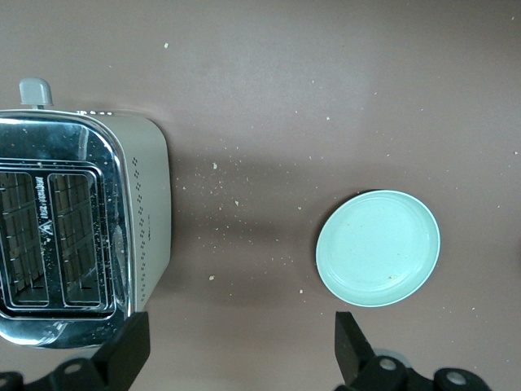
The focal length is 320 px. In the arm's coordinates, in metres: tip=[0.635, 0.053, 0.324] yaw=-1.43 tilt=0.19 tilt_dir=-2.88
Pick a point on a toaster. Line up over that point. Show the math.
Toaster: pixel (59, 280)
Going straight down, the gripper lands at: (250, 180)
Gap right in the image ≈ -0.193 m
Gap up in the image ≈ -0.056 m
Image right, in the arm's axes = (cos(yaw), sin(yaw)) = (cos(-1.43), sin(-1.43)) = (0.140, -0.990)
Image up, in the arm's axes = (-sin(yaw), cos(yaw)) = (0.990, 0.140)
Move = gap right × image right + gap up × image up = -0.193 × (0.140, -0.990) + (-0.056) × (0.990, 0.140) = (-0.082, 0.183) m
Goal = tip + move = (0.635, 0.053) + (-0.082, 0.183) = (0.553, 0.236) m
Distance to move = √((-0.082)² + 0.183²) = 0.201 m
Lined up to begin with (within 0.02 m)? 0.201 ≥ 0.02, so no
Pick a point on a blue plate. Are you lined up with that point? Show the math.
Blue plate: pixel (378, 242)
Going straight down, the gripper lands at: (250, 180)
Gap right in the image ≈ 0.204 m
Gap up in the image ≈ -0.107 m
Image right, in the arm's axes = (cos(yaw), sin(yaw)) = (cos(-1.43), sin(-1.43)) = (0.140, -0.990)
Image up, in the arm's axes = (-sin(yaw), cos(yaw)) = (0.990, 0.140)
Move = gap right × image right + gap up × image up = 0.204 × (0.140, -0.990) + (-0.107) × (0.990, 0.140) = (-0.077, -0.217) m
Goal = tip + move = (0.635, 0.053) + (-0.077, -0.217) = (0.558, -0.164) m
Distance to move = √((-0.077)² + (-0.217)²) = 0.230 m
Lined up (within 0.02 m)? 0.230 ≥ 0.02, so no
